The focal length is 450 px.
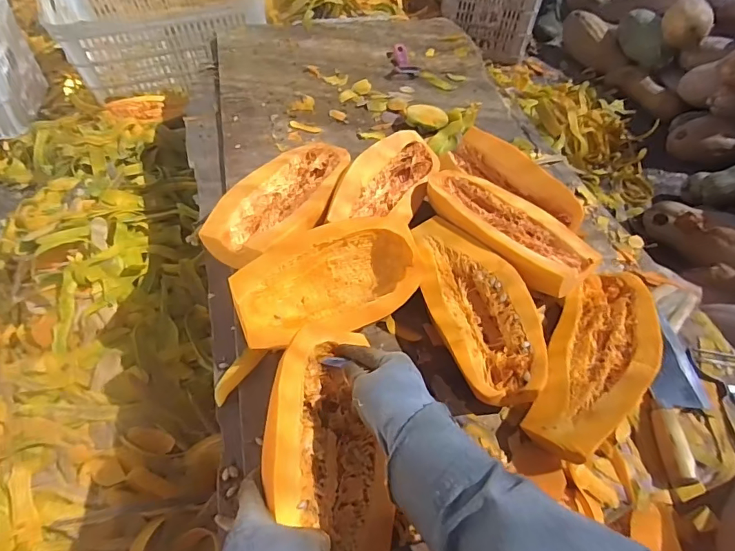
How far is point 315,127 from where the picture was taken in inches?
33.06

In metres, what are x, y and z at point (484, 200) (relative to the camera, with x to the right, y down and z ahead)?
(0.179, -0.114, 0.693)

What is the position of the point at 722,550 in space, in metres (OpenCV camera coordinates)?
(0.461, 0.357, 0.589)

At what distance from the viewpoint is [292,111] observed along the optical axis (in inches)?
34.08

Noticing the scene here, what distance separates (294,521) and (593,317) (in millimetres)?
440

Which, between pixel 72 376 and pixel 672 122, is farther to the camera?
pixel 672 122

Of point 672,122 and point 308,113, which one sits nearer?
point 308,113

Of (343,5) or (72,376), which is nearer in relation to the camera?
(72,376)

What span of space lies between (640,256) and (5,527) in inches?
39.41

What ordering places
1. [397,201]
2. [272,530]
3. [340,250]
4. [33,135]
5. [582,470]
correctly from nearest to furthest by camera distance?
[272,530] → [582,470] → [340,250] → [397,201] → [33,135]

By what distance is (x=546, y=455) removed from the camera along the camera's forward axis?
0.506 m

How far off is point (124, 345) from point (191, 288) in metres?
0.146

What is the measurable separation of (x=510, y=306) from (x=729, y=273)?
0.683 m

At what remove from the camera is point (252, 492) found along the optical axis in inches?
15.12

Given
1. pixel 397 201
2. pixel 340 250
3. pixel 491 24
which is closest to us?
pixel 340 250

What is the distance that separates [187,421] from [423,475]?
0.526 m

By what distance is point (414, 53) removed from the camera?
102.2 centimetres

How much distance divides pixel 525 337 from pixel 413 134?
37.5 centimetres

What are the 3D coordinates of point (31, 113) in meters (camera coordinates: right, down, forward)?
(-0.870, -0.420, 1.174)

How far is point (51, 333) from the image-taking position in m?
0.741

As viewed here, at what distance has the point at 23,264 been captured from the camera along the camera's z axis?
777 millimetres

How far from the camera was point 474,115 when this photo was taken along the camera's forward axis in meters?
0.896

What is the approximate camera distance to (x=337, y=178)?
2.147ft
